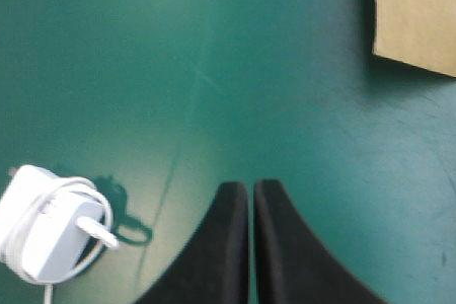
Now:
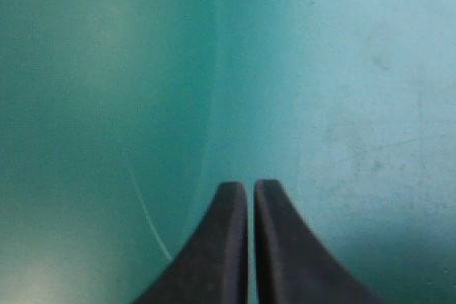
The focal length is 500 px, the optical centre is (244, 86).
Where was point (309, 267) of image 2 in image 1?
on the gripper
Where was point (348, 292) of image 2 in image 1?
on the gripper
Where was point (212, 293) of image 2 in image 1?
on the gripper
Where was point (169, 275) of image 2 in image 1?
on the gripper
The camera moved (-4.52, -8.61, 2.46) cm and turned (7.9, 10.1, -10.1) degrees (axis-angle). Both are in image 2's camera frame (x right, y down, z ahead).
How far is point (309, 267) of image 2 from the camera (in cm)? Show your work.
In image 1: it moves with the camera, so can't triangulate
Estimated depth ~ 8.0 cm
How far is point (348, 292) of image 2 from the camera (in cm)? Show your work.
In image 1: it moves with the camera, so can't triangulate
Estimated depth ~ 7.3 cm
